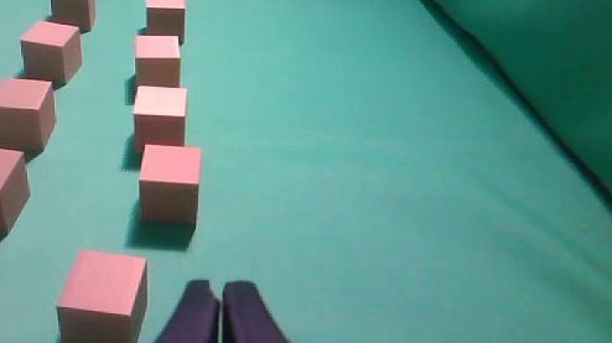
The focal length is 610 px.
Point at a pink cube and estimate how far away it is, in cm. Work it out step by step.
Location: (102, 306)
Edges: (61, 297), (144, 310)
Apparent size = √((144 − 61)² + (310 − 297)²) = 84 px
Actual size ≈ 3.4 cm
Distance = focal length × actual size / apparent size = 610 × 3.4 / 84 = 24.7 cm
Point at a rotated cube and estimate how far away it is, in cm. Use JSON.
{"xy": [22, 114], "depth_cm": 33.9}
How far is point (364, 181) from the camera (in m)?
0.348
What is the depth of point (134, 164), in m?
0.345
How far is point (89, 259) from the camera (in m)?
0.247
